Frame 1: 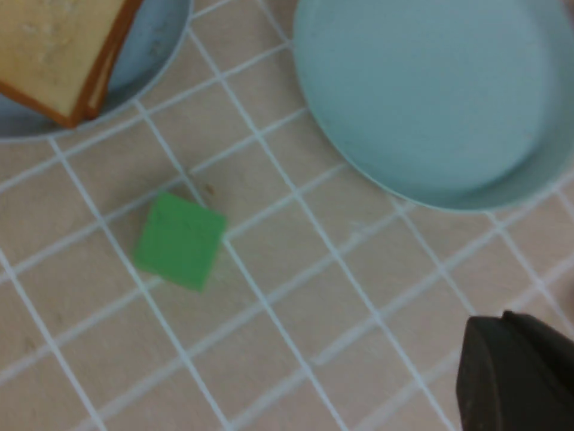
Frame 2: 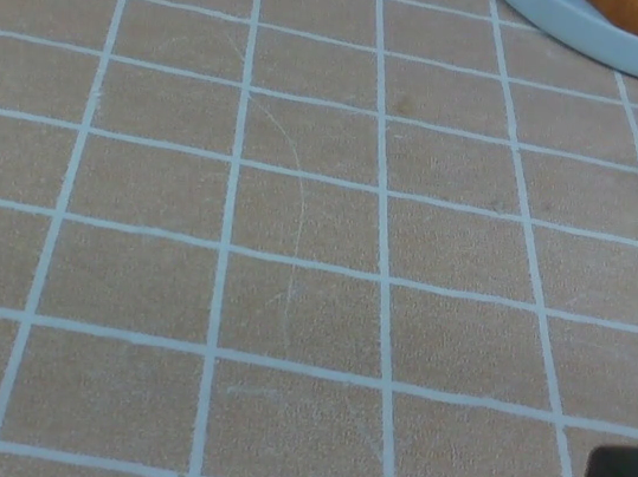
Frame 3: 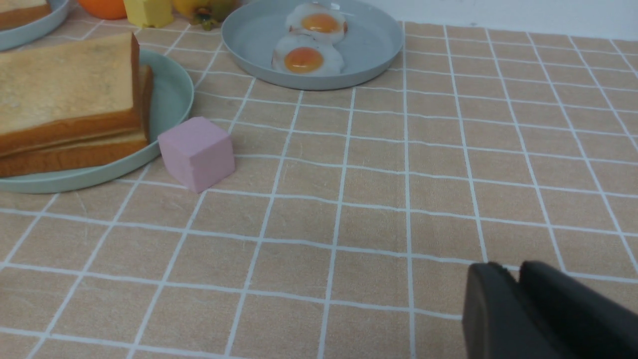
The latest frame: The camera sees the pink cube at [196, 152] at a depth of 29.7 cm.
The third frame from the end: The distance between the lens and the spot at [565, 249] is 32.8 cm.
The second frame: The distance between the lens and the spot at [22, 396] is 25.2 cm.
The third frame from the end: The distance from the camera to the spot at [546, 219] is 33.1 cm.
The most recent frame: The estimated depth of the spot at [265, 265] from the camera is 27.6 cm.
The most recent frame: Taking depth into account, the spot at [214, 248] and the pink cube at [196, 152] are 6.4 cm apart.
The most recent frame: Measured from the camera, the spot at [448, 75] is 44.8 cm away.
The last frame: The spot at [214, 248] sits 28.3 cm from the camera.
